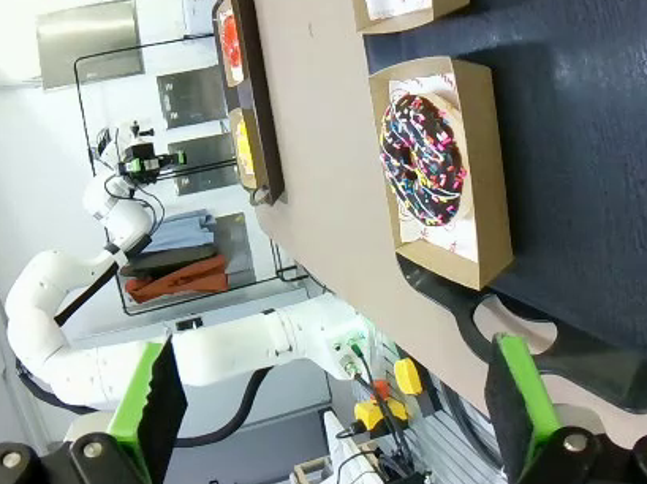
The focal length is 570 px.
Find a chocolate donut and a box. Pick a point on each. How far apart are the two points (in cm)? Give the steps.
Chocolate donut: pixel (423, 163), depth ≈ 37.8 cm
Box: pixel (475, 95), depth ≈ 33.3 cm
Gap in the image plane ≈ 4.6 cm
Depth gap = 37.8 - 33.3 = 4.5 cm
Distance = sqrt(gap in the image plane^2 + depth gap^2) = sqrt(4.6^2 + 4.5^2) = 6.4 cm
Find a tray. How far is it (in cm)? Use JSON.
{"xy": [563, 16], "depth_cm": 26.7}
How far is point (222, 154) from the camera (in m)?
4.419
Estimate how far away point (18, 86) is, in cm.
391.9
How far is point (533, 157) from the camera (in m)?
0.318
